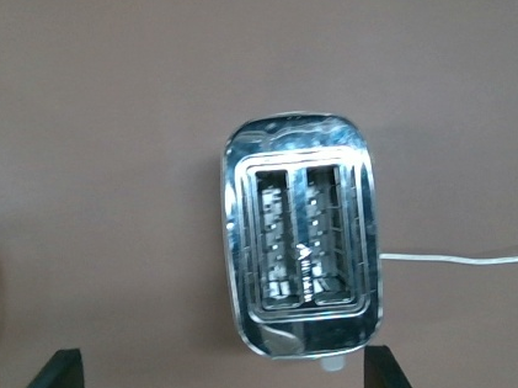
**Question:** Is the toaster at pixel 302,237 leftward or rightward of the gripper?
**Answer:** right

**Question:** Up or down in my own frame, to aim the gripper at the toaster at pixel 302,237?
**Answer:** down

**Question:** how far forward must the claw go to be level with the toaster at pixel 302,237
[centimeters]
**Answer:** 32

